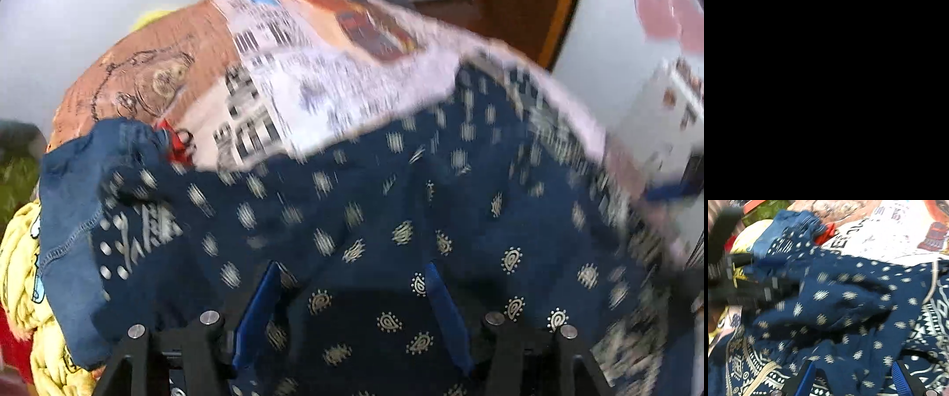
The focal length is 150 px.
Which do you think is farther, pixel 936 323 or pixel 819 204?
pixel 819 204

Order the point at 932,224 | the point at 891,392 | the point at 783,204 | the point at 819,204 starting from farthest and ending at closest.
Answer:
the point at 783,204
the point at 819,204
the point at 932,224
the point at 891,392

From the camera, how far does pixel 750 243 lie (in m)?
0.552

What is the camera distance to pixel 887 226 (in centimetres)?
35.6

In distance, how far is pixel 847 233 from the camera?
395mm

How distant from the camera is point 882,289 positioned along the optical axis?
0.578 feet

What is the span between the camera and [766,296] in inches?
6.39

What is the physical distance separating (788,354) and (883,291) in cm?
13.7

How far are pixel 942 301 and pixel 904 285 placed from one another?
0.062 metres

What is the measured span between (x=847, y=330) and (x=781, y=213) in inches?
19.93

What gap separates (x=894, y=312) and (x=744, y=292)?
0.166 m

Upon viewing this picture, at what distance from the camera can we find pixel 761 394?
139mm

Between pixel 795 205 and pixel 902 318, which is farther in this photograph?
pixel 795 205

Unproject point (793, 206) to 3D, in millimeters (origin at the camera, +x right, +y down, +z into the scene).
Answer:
(-169, -408, 587)

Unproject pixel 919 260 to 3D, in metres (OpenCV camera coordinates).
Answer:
(0.172, -0.081, 0.256)

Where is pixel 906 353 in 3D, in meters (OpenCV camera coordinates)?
(0.089, 0.062, 0.152)

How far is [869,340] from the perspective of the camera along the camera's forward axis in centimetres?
15.7

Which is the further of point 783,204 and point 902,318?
point 783,204

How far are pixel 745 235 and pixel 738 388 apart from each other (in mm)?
658

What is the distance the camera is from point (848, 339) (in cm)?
16.3

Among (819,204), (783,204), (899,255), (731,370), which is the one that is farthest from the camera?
(783,204)

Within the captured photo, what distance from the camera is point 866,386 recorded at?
124mm
